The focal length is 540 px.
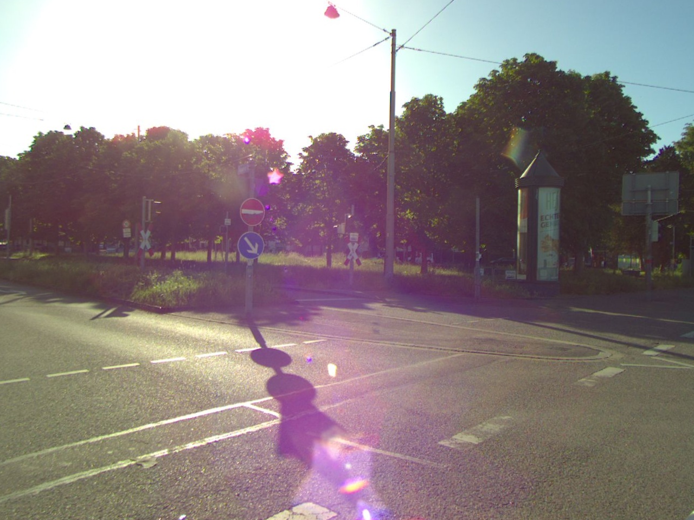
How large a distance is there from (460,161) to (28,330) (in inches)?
1159

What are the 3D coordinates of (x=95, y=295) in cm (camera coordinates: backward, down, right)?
(-1539, 103, -756)

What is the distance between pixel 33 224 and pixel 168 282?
6039 centimetres

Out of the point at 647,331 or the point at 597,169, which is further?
the point at 597,169

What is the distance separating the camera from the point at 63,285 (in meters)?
17.6

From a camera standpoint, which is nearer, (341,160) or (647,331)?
(647,331)

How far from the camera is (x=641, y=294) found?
2275 cm

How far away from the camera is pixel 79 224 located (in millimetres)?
48059

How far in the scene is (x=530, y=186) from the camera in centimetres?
2150

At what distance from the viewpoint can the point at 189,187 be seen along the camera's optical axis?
30.7 m

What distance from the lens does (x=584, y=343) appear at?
31.2 feet

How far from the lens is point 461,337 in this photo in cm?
971

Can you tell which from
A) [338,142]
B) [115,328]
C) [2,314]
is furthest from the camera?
[338,142]

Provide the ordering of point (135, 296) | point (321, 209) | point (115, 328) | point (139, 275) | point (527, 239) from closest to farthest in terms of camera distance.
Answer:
point (115, 328)
point (135, 296)
point (139, 275)
point (527, 239)
point (321, 209)

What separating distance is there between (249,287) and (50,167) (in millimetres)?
40433

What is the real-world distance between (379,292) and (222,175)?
51.5 ft

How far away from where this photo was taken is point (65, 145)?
46.6 meters

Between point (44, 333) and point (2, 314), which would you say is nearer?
point (44, 333)

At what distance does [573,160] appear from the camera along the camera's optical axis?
30.1 m

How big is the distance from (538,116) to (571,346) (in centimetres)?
2376

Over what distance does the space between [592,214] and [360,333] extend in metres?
33.0

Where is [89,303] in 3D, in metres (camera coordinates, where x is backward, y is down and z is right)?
(-13.65, 1.12, -6.88)

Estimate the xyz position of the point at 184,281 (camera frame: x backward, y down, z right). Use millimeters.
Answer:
(-14984, 594, -4661)
